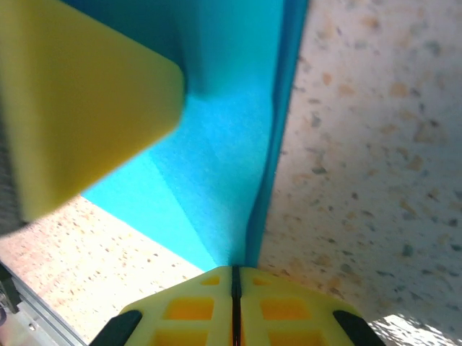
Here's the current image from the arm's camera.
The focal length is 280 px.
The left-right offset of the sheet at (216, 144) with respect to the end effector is 0.006 metres to the left.
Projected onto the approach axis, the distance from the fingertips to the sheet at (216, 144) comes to 0.006 metres.
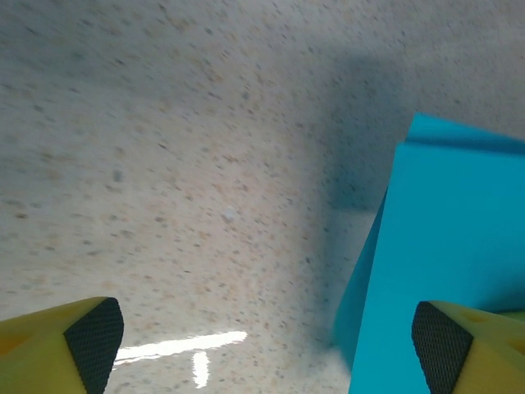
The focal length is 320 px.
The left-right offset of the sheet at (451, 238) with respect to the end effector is 0.090 metres to the right.
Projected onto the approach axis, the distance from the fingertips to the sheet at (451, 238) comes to 0.063 metres.
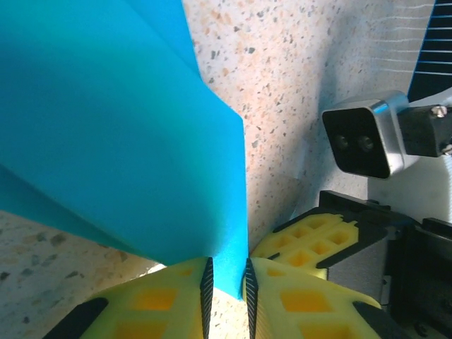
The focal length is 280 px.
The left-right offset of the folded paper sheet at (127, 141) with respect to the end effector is 0.029 metres to the left.
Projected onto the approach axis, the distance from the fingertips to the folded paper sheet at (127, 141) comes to 0.005 metres.
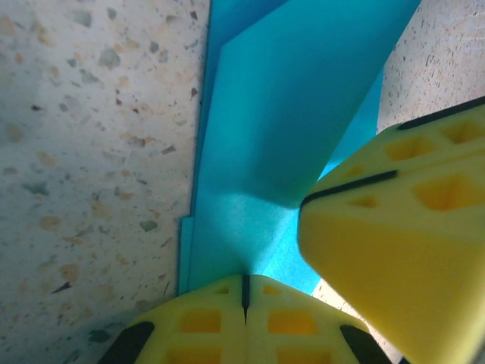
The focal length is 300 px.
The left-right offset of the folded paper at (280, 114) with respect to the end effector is 0.009 metres to the right.
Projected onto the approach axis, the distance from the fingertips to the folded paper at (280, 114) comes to 0.010 metres.
